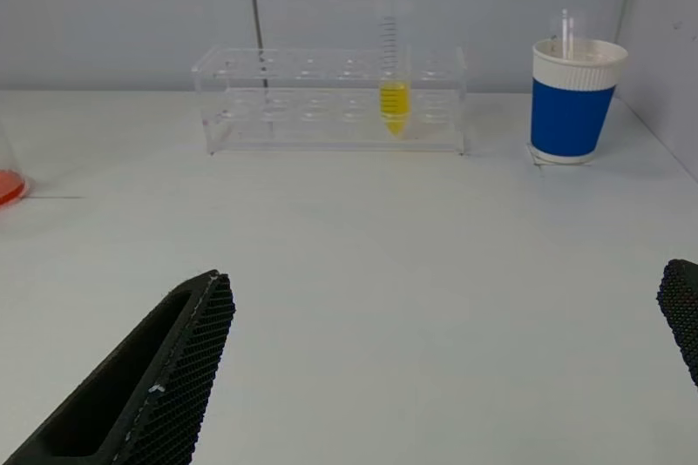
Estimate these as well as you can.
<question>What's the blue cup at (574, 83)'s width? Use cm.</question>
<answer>The blue cup at (574, 83): about 6.4 centimeters.</answer>
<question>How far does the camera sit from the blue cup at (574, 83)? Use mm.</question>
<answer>Estimated at 455 millimeters.</answer>
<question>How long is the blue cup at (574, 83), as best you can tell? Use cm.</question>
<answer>I make the blue cup at (574, 83) about 10.5 centimeters.</answer>
